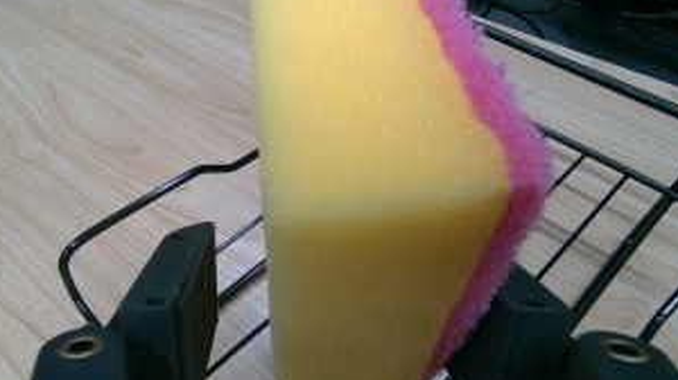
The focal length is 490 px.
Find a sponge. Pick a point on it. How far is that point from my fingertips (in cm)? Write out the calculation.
Where the fingertips would meet: pixel (320, 274), depth ≈ 11.2 cm
Sponge: pixel (407, 173), depth ≈ 4.8 cm
Ahead = object depth − fingertip depth = 4.8 − 11.2 = -6.4 cm
Right of the fingertips ≈ 0.4 cm
Down from the fingertips ≈ -1.4 cm
Distance = √(ahead² + right² + down²) = √((-6.4)² + 0.4² + (-1.4)²) = 6.6 cm
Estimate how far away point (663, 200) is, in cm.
19.3
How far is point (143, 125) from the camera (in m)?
0.283
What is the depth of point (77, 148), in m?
0.274
